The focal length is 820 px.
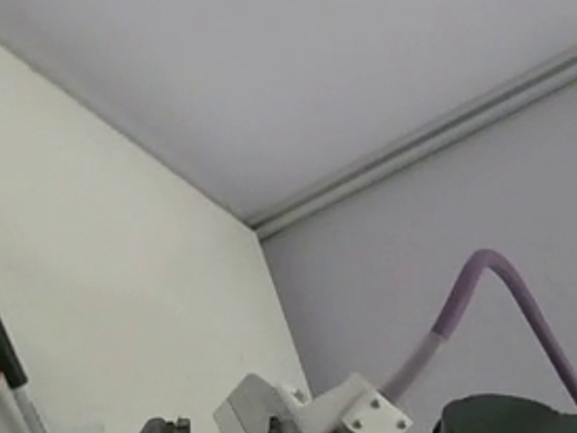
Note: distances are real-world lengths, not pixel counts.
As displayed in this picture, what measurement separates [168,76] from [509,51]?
366 millimetres

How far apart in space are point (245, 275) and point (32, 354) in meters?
0.434

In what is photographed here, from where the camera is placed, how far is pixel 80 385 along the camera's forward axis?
492mm

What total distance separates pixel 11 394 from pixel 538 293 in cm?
60.4

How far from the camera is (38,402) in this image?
44.6cm

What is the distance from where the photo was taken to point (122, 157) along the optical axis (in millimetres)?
735

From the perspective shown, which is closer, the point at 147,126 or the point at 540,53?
the point at 147,126

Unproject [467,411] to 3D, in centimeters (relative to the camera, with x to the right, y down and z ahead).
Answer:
(7.0, 7.6, 32.0)

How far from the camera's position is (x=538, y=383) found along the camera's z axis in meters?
0.837

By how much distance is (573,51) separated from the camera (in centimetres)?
92.8

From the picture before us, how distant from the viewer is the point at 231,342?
0.755 metres

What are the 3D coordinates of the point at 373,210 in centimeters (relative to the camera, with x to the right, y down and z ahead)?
(9.7, -0.5, 98.0)

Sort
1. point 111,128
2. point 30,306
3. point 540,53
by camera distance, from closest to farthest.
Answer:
point 30,306
point 111,128
point 540,53

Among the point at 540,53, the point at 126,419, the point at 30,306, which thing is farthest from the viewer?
the point at 540,53

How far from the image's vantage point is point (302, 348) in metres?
0.945

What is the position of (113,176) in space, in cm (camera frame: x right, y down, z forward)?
(-14.8, -3.3, 69.6)

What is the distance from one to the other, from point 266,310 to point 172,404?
30.8 centimetres

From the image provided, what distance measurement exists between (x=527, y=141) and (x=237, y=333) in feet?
1.299

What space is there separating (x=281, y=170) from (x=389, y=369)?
0.831ft

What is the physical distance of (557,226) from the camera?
888 millimetres

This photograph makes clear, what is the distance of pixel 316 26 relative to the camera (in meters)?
0.769

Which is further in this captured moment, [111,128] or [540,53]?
[540,53]
